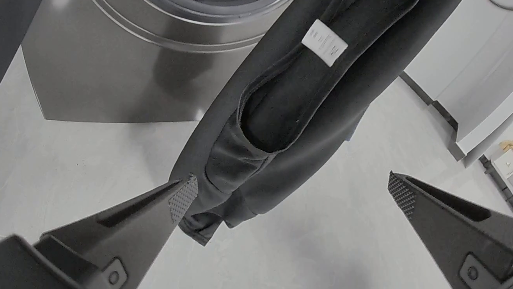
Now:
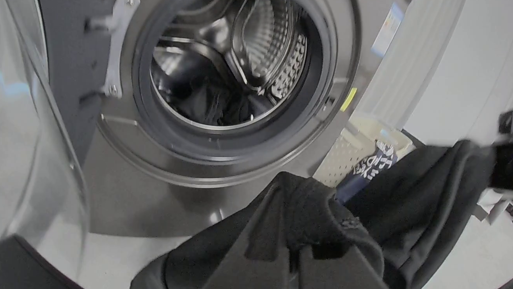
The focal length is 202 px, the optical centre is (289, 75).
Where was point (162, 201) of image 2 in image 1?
[141, 73]
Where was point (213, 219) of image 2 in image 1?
[196, 102]
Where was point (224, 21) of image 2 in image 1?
out of view
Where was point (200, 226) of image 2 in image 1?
[182, 110]
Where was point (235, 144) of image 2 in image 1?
[221, 5]
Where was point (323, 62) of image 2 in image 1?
out of view
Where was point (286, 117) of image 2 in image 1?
out of view
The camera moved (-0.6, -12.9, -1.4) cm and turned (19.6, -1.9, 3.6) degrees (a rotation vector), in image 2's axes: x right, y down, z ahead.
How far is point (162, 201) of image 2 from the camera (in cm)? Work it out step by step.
Match in image 1: (141, 73)
Lens distortion: too large to triangulate
Estimated depth ~ 31.1 cm
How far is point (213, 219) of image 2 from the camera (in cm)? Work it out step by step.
Match in image 1: (196, 102)
Lens distortion: too large to triangulate
Estimated depth ~ 40.4 cm
